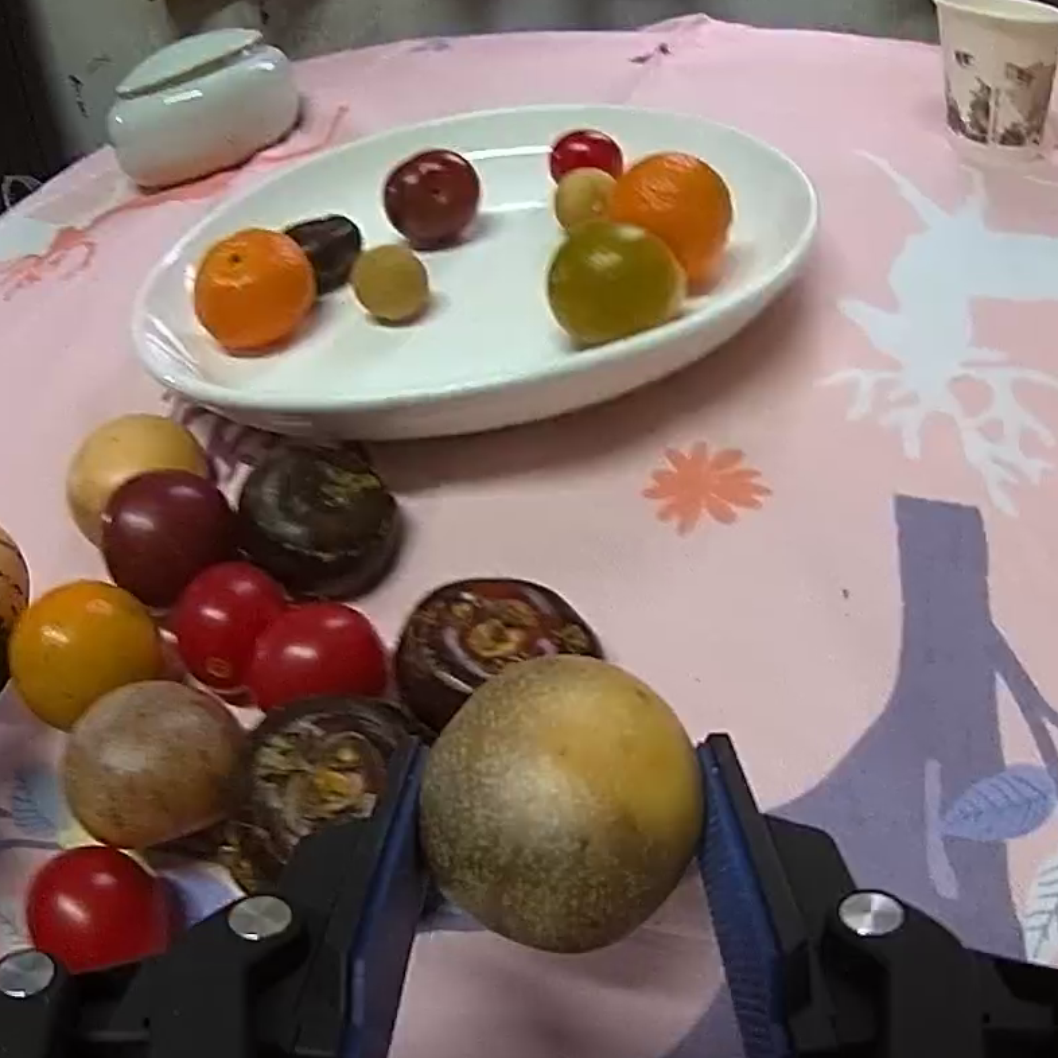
A gripper sweeps horizontally across the image from the right edge to the left edge. Which does it pass first, the yellow-orange tomato at column 82, row 640 or the tan fruit at column 561, row 786?
the tan fruit
Counting items across the picture from one side, which side, right or left, should you count from for the red cherry tomato at column 322, row 646 to be counted before the yellow-orange tomato at column 82, row 640?
right
If the camera were focused on the red cherry tomato at column 322, row 646, would switching to the tan fruit at column 561, row 786 mean focusing nearer?
yes
To shift a digital zoom from framing the tan fruit at column 561, row 786 to framing the red cherry tomato at column 322, row 646, which horizontal direction must the view pan in the image, right or left?
left
